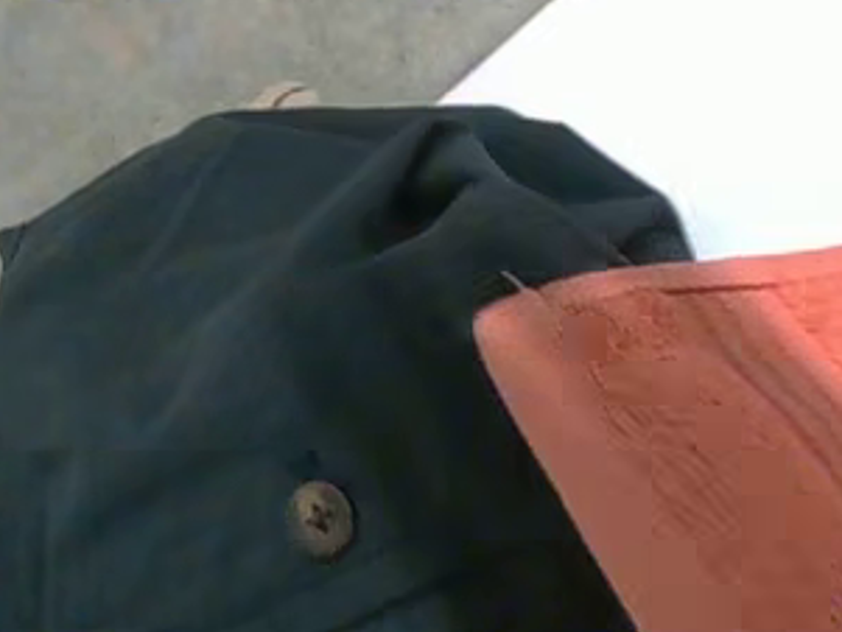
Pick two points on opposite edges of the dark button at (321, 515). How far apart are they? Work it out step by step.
Real size ≈ 1.6 cm
Edges: (321, 482), (321, 560)
Apparent size = 560 − 482 = 78 px
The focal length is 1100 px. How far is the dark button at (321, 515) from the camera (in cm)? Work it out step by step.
Distance = focal length × real size ÷ apparent size = 1100 × 1.6 ÷ 78 = 22.6 cm
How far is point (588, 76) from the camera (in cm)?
52.5
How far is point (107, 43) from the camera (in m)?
0.587
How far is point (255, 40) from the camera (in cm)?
61.0
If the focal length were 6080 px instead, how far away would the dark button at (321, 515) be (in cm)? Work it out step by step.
Distance = focal length × real size ÷ apparent size = 6080 × 1.6 ÷ 78 = 124.7 cm
